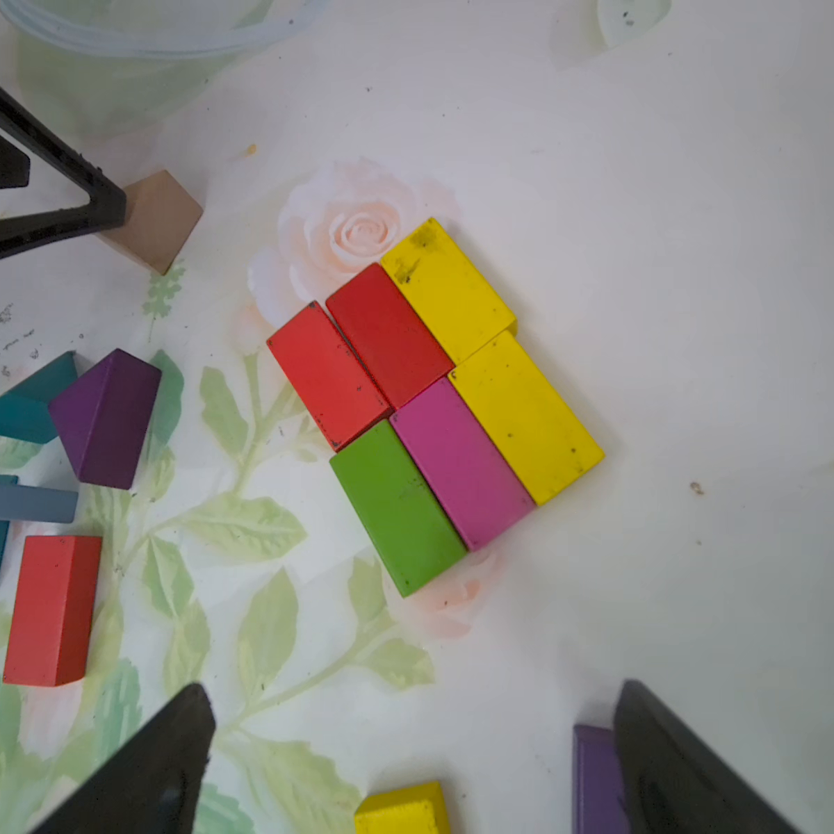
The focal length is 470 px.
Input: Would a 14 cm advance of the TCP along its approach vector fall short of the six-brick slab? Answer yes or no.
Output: no
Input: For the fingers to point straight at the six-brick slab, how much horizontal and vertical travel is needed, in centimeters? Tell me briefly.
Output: It needs 0.8 cm to the right and 1.4 cm up.
